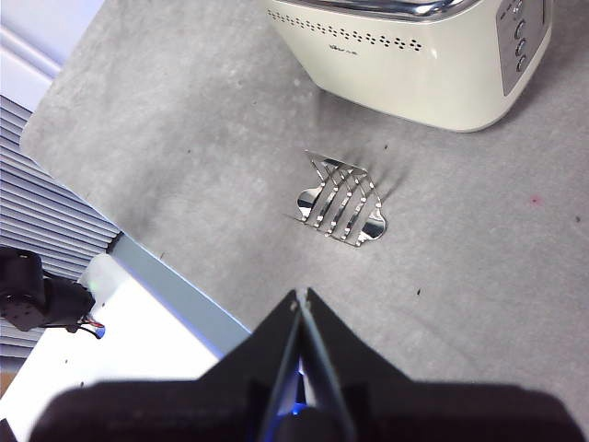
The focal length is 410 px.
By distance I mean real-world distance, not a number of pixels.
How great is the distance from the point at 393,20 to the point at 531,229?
21.6 cm

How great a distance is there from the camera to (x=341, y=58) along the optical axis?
15.40 inches

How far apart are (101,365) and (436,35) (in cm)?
57.8

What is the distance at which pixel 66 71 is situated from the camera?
84.4 cm

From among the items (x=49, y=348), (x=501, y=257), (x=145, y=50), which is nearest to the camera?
(x=501, y=257)

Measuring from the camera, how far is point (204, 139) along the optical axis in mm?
605

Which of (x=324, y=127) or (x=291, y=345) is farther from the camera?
(x=324, y=127)

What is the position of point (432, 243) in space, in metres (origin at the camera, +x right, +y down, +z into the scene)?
(0.127, 0.023, 0.405)

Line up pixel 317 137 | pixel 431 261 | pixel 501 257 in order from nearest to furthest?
1. pixel 501 257
2. pixel 431 261
3. pixel 317 137

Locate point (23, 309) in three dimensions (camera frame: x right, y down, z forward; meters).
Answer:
(-0.360, 0.117, 0.539)

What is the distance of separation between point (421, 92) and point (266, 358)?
0.339 meters

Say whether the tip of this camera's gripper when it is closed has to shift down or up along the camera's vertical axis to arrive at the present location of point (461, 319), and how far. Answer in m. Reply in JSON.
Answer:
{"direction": "down", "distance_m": 0.059}

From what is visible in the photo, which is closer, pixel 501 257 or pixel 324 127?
pixel 501 257

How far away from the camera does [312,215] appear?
47.9cm

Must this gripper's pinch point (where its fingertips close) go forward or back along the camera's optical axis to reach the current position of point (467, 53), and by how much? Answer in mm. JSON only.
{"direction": "forward", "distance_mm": 185}

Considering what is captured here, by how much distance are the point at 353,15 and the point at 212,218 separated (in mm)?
320

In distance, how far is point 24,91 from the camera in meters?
1.283

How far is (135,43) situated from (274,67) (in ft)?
1.128

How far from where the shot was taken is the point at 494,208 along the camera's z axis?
1.276 feet

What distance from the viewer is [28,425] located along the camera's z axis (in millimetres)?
604

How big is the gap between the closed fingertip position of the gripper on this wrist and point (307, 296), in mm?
7

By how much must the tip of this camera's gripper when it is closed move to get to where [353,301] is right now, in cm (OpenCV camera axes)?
(5.2, 5.4, 29.9)

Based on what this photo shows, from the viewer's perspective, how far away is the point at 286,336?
0.097 meters

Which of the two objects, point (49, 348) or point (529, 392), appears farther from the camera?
point (49, 348)

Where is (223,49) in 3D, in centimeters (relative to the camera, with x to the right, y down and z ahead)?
(-12.3, -26.7, 65.3)

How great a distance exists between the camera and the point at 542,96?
40.2 cm

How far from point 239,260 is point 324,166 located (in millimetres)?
153
